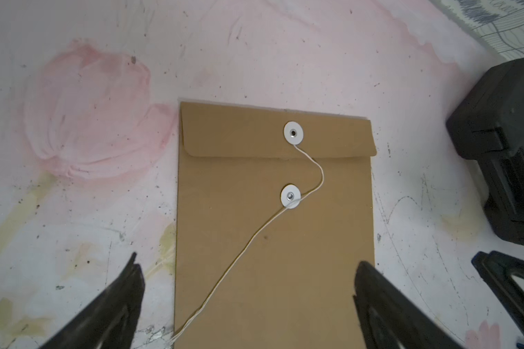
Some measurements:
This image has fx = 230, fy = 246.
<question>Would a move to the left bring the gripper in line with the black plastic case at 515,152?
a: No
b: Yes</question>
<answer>a: No</answer>
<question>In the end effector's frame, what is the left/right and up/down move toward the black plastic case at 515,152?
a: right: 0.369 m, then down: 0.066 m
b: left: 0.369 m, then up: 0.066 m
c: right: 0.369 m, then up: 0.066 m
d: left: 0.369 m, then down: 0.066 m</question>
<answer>a: right: 0.369 m, then down: 0.066 m</answer>
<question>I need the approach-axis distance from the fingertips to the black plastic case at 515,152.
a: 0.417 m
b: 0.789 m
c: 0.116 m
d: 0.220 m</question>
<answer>d: 0.220 m</answer>
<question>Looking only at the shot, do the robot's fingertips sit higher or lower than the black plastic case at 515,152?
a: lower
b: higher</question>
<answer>a: lower</answer>
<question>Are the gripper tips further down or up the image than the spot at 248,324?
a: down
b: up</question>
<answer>b: up</answer>
